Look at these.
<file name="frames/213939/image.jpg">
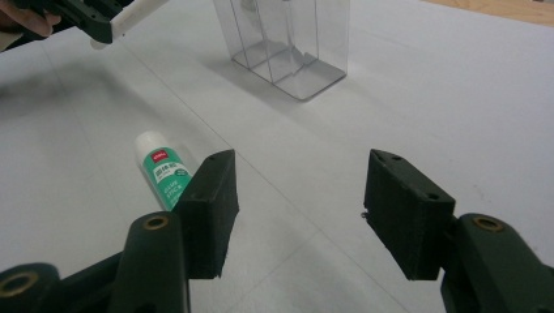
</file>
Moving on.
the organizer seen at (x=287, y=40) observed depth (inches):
8.2
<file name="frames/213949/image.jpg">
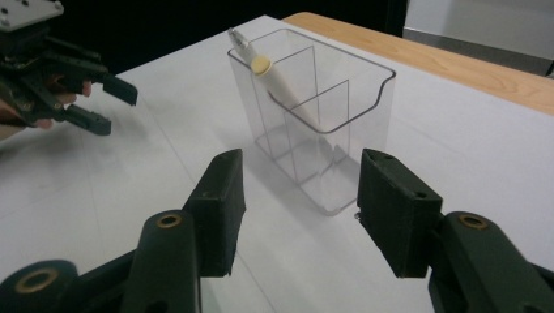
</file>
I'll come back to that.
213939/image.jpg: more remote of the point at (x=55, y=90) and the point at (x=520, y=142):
point at (x=55, y=90)
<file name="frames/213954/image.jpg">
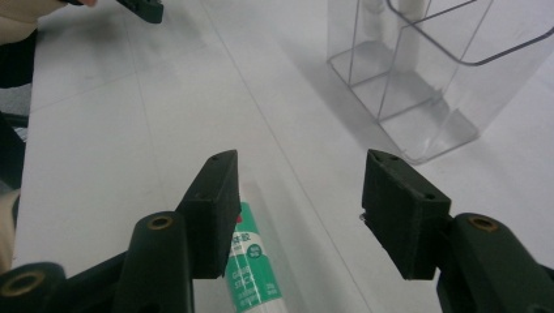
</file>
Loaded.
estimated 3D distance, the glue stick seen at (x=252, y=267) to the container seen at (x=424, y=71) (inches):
5.2
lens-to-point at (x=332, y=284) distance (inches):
6.3
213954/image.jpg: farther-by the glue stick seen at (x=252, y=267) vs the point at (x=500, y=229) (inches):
3.2
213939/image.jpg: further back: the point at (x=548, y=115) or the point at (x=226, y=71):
point at (x=226, y=71)
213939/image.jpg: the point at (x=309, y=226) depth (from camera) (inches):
6.7
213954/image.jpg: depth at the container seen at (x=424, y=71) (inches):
5.6
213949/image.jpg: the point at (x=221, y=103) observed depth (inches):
14.7
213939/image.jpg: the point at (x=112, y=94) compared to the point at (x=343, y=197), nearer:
point at (x=343, y=197)
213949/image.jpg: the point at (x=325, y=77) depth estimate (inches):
9.3
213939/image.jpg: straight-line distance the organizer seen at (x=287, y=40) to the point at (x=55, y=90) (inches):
11.9
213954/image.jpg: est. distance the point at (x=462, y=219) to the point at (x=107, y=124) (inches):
10.6
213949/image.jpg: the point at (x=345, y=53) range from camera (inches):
7.9
